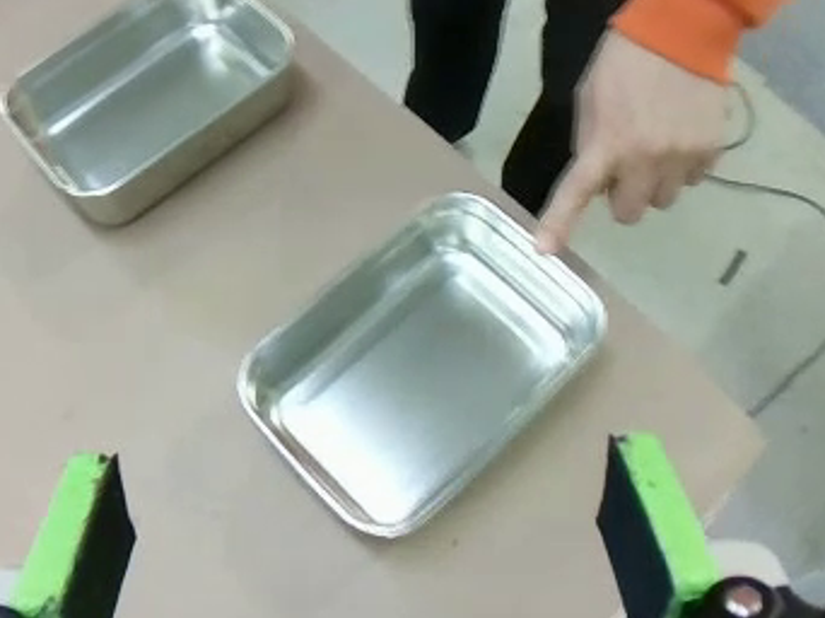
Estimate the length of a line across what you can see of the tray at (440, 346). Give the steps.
Actual size ≈ 18.5 cm
Opposite edges: (299, 473), (536, 253)
Size in the image = √((536 − 299)² + (473 − 253)²) = 323 px
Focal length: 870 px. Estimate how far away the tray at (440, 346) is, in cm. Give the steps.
Depth = focal length × actual size ÷ size in the image = 870 × 18.5 ÷ 323 = 49.8 cm
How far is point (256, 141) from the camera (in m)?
0.594
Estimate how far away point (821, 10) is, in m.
1.801
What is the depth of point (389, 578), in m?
0.448
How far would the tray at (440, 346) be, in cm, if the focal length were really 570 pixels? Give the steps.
Depth = focal length × actual size ÷ size in the image = 570 × 18.5 ÷ 323 = 32.6 cm
